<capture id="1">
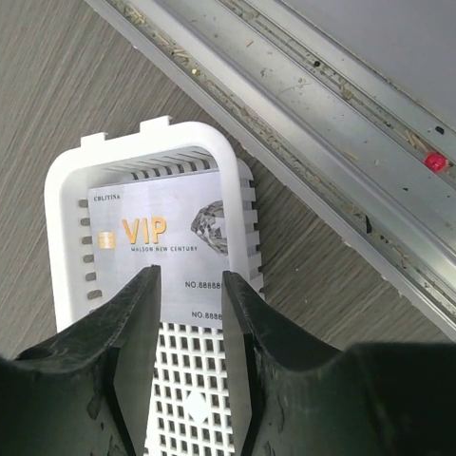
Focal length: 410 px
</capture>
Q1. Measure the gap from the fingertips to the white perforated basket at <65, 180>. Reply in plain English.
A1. Roughly 8.9 cm.

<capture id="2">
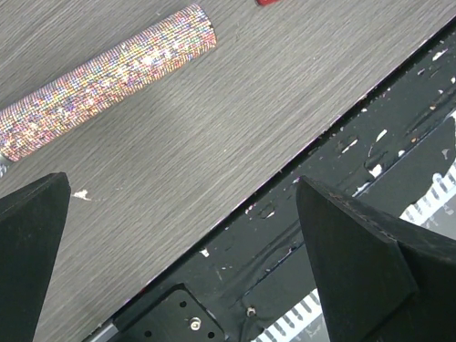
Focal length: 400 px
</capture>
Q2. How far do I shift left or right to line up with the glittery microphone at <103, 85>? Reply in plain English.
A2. From here, 5.9 cm left.

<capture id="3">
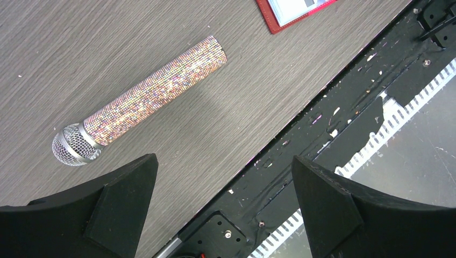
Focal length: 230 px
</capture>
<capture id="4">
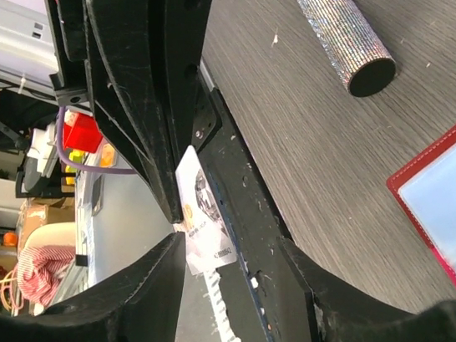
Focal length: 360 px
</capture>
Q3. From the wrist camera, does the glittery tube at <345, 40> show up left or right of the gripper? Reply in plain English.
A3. right

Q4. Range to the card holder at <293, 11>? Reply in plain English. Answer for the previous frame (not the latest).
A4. About 30.9 cm from the camera.

